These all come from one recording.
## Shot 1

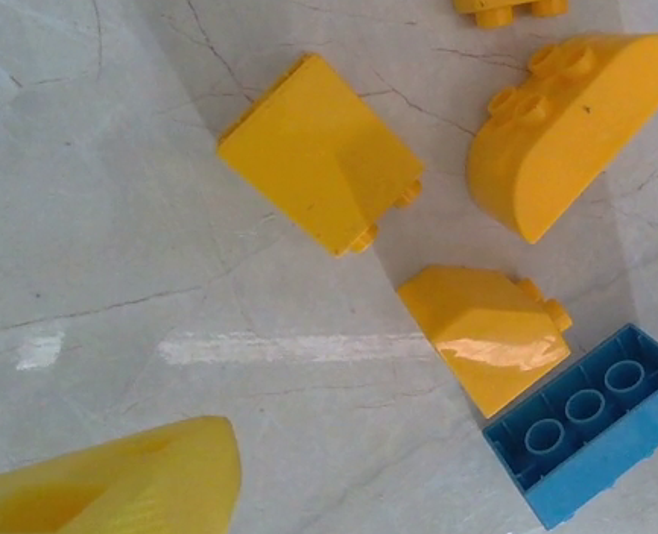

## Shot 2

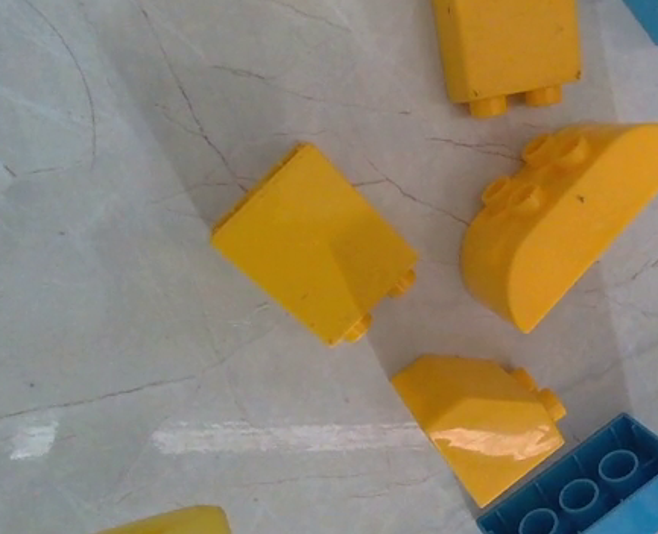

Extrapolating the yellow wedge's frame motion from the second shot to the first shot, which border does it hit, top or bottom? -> top
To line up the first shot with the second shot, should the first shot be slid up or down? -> down
